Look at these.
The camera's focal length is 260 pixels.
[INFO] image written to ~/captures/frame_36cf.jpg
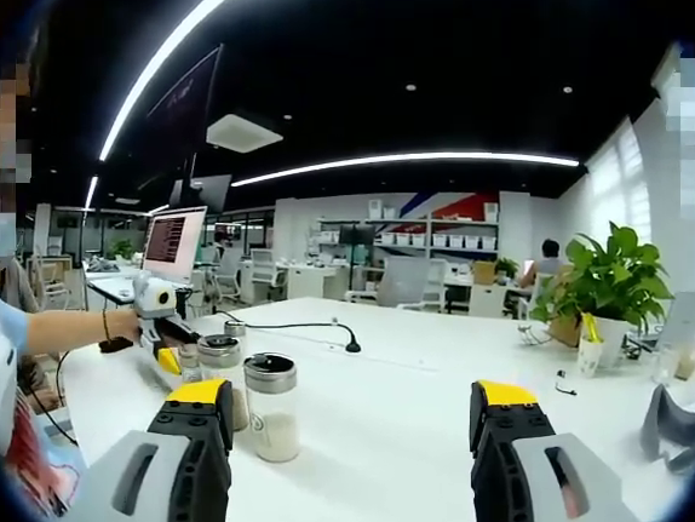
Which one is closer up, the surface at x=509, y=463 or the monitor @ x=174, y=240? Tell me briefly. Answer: The surface at x=509, y=463 sits closer.
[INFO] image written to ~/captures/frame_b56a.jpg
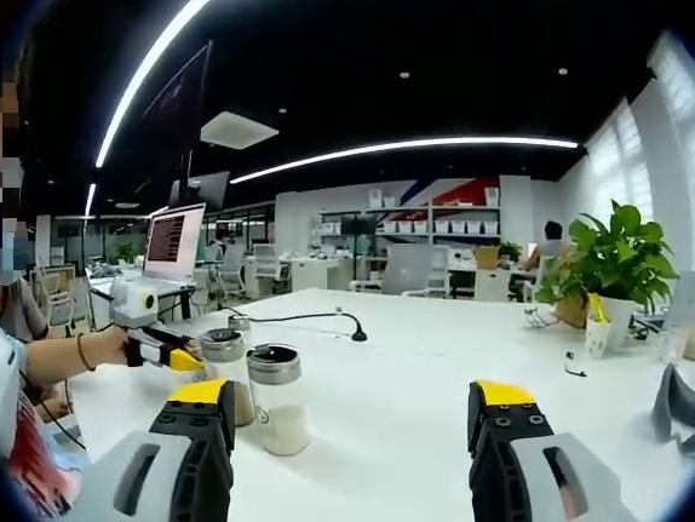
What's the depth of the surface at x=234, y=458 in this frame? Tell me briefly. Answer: 0.2 m or so.
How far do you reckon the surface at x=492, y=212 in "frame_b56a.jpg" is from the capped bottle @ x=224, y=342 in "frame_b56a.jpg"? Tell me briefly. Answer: approx 5.3 m
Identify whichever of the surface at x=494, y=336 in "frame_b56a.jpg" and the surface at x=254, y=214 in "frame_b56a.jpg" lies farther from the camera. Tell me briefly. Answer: That would be the surface at x=254, y=214 in "frame_b56a.jpg".
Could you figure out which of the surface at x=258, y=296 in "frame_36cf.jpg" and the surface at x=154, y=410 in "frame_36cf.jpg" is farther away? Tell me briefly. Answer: The surface at x=258, y=296 in "frame_36cf.jpg" sits farther back.
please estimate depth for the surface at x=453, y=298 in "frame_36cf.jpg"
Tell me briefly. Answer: About 3.1 m from the camera.
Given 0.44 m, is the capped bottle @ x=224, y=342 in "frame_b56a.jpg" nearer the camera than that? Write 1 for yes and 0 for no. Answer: 1
